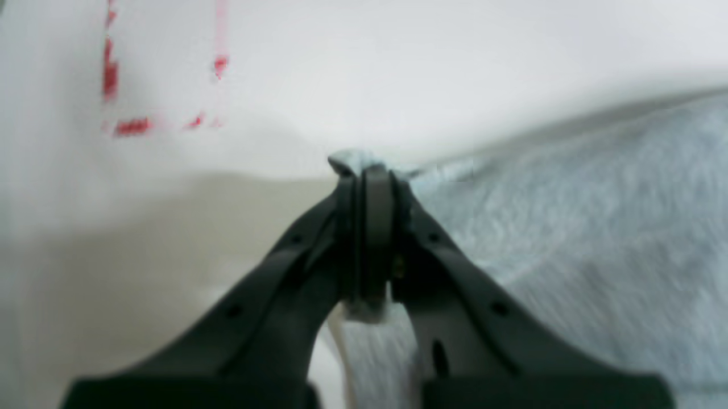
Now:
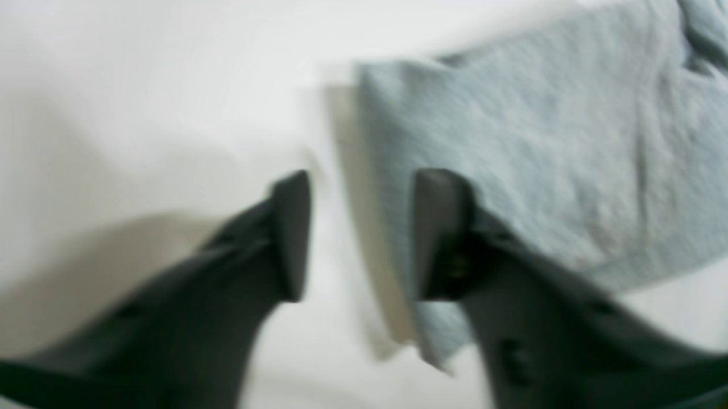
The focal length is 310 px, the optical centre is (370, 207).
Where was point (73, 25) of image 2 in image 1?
[472, 91]
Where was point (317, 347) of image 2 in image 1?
out of view
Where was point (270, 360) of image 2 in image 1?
out of view
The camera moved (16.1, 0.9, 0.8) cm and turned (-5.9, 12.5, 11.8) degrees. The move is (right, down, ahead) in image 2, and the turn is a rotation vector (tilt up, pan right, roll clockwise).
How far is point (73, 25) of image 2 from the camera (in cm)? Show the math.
Same point in image 1: (472, 91)
Lens distortion: too large to triangulate
Depth by eye ≈ 16.0 cm
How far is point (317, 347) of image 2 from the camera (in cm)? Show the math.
Same point in image 1: out of view, so can't triangulate
Depth by eye ≈ 16.5 cm
